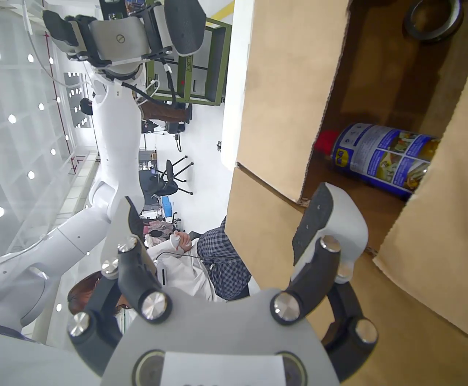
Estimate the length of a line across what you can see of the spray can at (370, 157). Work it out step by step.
Real span: about 6.0 cm
Endpoints: (361, 179), (384, 126)
Apparent span = sqrt((384 - 361)^2 + (179 - 126)^2) = 58 px
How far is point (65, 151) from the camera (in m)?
5.20
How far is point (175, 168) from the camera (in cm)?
358.4
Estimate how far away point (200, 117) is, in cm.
256.9
